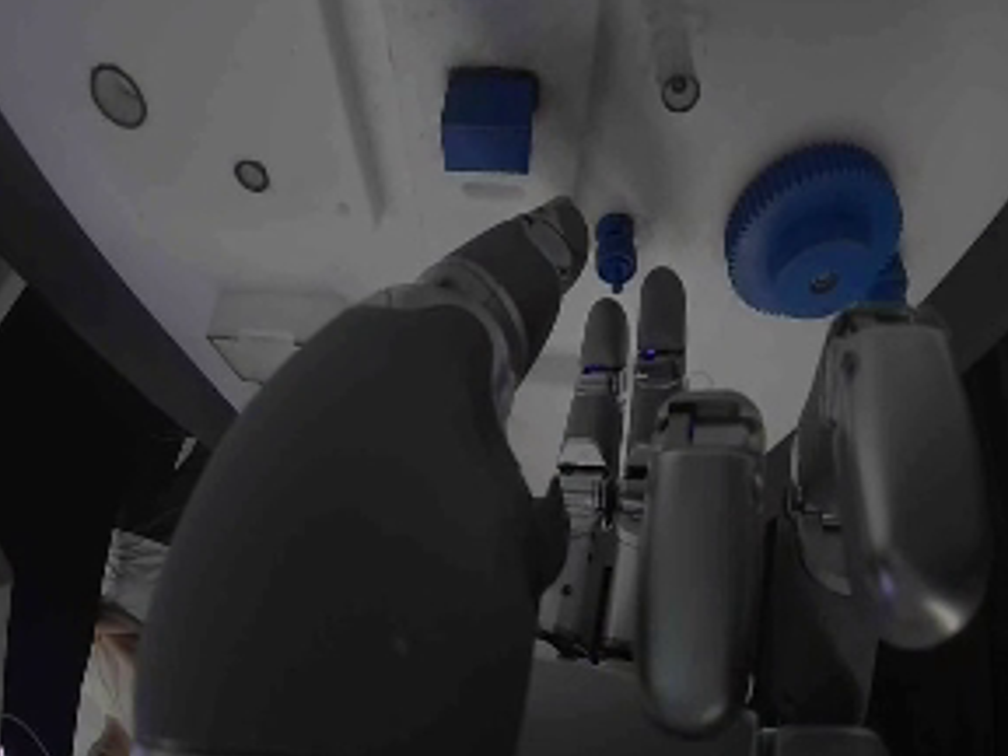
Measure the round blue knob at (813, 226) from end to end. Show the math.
Physical size ≈ 5.0 cm
Edge pixels: (813, 145), (813, 316)
Size in the image = 316 - 145 = 171 px
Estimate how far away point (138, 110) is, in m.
0.116
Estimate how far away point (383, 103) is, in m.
0.127
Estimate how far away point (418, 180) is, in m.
0.139
